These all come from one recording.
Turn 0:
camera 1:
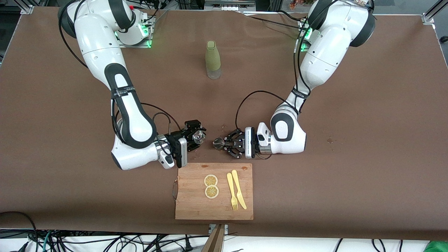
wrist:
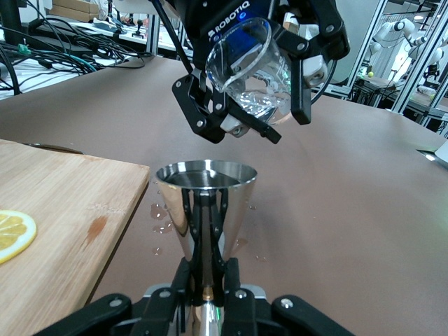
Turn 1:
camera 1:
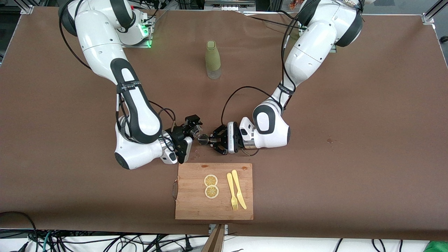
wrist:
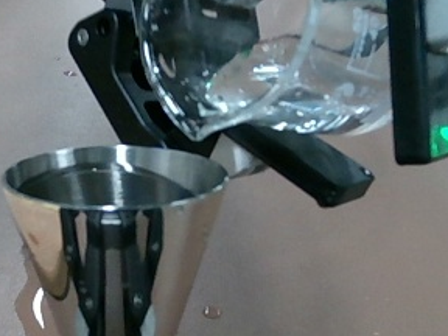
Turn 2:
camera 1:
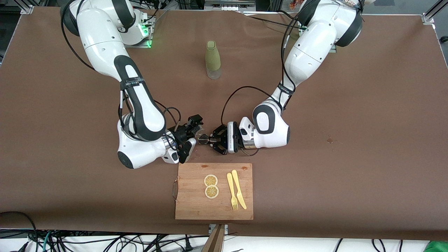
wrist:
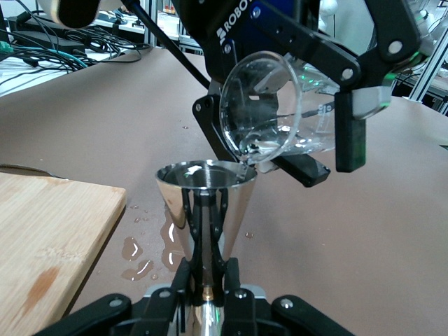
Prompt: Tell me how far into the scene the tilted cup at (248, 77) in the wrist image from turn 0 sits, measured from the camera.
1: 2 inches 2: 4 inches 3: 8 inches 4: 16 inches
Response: 3

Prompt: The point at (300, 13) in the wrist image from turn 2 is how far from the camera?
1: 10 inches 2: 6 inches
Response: 2

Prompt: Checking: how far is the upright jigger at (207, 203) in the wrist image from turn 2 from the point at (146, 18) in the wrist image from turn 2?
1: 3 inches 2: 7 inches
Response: 2

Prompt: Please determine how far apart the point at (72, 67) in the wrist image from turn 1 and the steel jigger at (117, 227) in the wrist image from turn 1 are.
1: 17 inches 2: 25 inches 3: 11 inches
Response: 1

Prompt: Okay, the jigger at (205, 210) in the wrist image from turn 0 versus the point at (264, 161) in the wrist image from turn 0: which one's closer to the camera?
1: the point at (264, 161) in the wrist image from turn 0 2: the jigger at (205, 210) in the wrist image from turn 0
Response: 2

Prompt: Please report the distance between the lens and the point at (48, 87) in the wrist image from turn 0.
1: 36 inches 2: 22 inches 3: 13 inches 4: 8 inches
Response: 2

